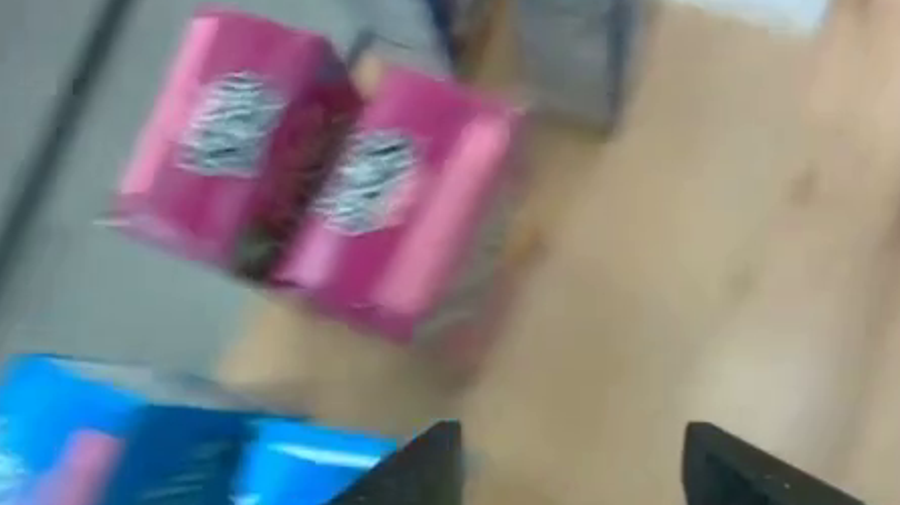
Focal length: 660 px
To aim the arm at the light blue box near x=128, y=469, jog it 0.115 meters left and 0.039 meters down.
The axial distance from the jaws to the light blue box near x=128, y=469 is 0.056 meters.
